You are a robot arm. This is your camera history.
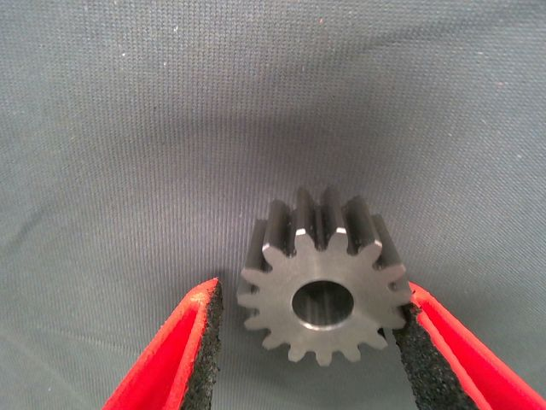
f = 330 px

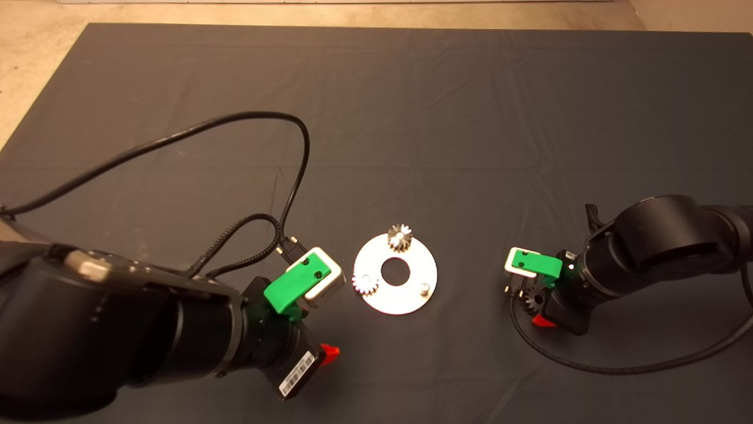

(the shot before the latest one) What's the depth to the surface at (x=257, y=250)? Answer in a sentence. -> Seen from the camera, the surface at (x=257, y=250) lies at a depth of 83 mm.
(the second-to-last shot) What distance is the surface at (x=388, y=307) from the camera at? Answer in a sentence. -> The estimated depth of the surface at (x=388, y=307) from the camera is 78 mm.
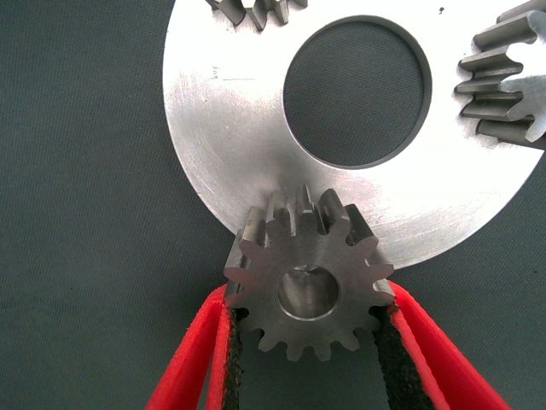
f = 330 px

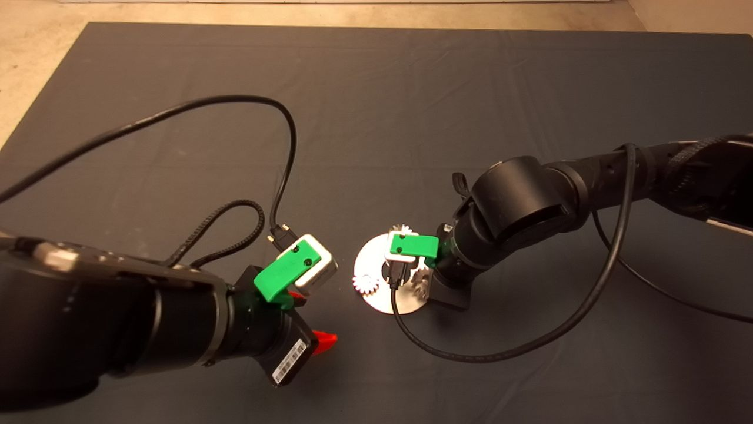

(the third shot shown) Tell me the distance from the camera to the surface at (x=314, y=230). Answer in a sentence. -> The distance between the lens and the surface at (x=314, y=230) is 74 mm.
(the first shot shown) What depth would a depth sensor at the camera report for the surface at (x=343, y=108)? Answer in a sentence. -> Along the camera's viewing axis, the surface at (x=343, y=108) is 80 mm out.
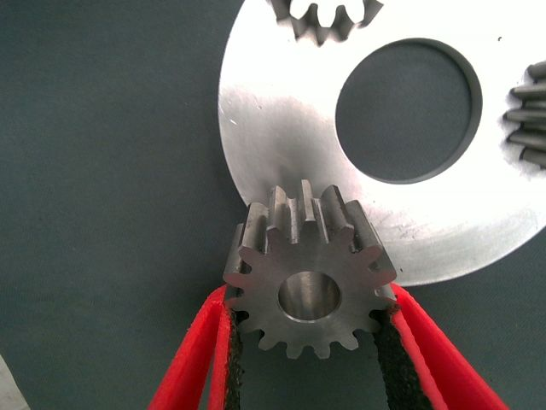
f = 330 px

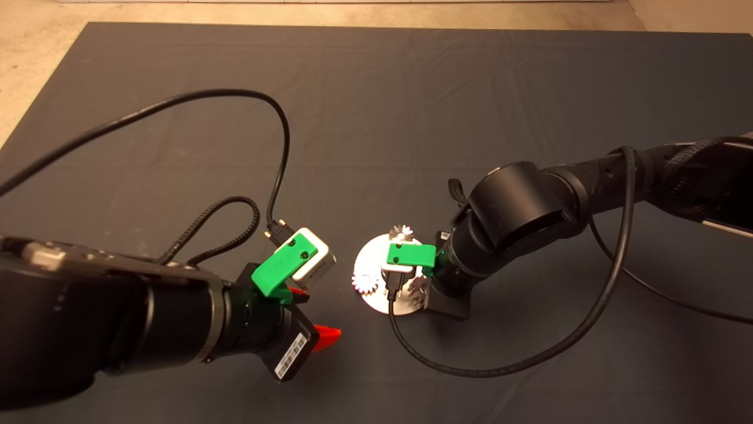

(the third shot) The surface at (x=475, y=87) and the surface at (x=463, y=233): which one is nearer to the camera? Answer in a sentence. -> Measured from the camera, the closer of the surface at (x=475, y=87) and the surface at (x=463, y=233) is the surface at (x=475, y=87).
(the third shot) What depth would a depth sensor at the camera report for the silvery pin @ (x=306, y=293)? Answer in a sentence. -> Looking through the camera, the silvery pin @ (x=306, y=293) is about 90 mm away.
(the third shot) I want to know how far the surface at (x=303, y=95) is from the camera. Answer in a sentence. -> The surface at (x=303, y=95) appears at a camera distance of 119 mm.
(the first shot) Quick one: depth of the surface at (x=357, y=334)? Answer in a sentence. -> The depth of the surface at (x=357, y=334) is 83 mm.
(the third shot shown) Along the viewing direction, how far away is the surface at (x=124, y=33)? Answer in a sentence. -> The camera sees the surface at (x=124, y=33) at a depth of 118 mm.
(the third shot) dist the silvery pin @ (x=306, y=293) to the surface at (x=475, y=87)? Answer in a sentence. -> The actual distance between the silvery pin @ (x=306, y=293) and the surface at (x=475, y=87) is close to 80 mm.
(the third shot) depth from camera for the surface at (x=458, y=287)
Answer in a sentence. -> The estimated depth of the surface at (x=458, y=287) from the camera is 137 mm.
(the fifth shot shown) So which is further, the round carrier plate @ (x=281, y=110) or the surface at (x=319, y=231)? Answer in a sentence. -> Between the round carrier plate @ (x=281, y=110) and the surface at (x=319, y=231), the object deeper in the scene is the round carrier plate @ (x=281, y=110).
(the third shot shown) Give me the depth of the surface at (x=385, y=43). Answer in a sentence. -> From where the picture was taken, the surface at (x=385, y=43) is about 112 mm away.
